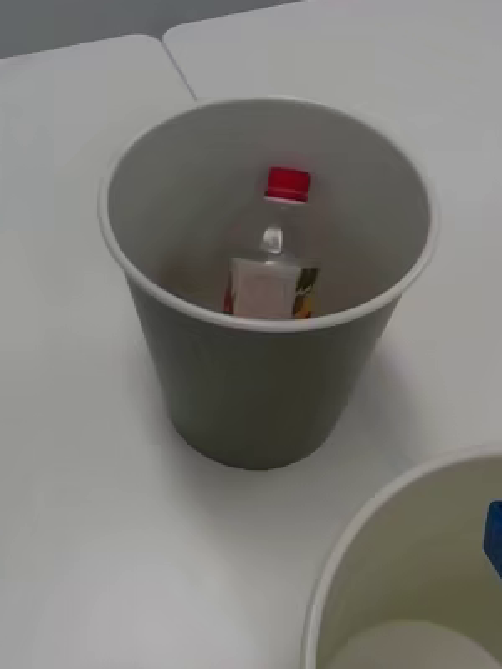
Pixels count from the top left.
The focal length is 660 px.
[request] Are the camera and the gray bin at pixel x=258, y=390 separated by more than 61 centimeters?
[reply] No
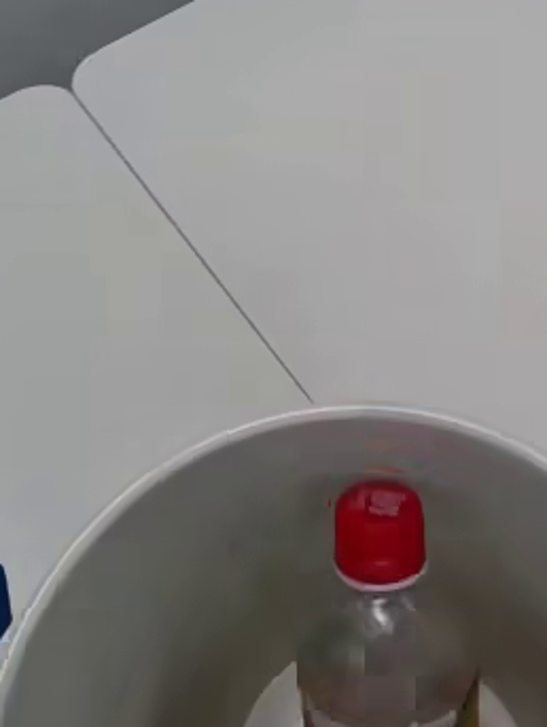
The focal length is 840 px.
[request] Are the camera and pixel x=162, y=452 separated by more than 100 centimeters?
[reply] No
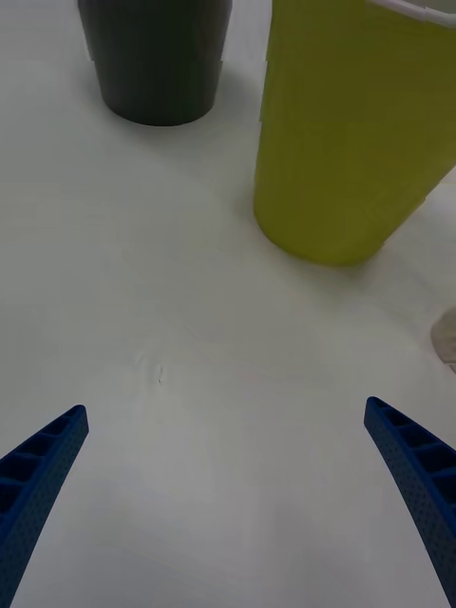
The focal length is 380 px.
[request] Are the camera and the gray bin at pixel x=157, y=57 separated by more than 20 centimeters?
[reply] Yes
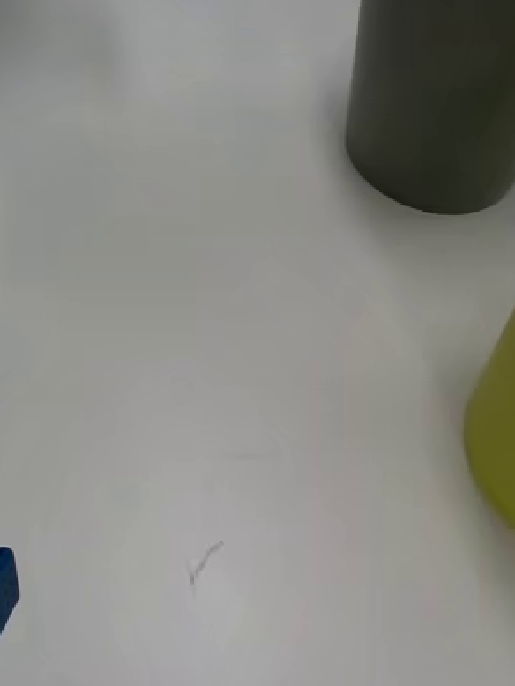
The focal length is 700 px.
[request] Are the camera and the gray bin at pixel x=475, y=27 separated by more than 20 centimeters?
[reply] Yes
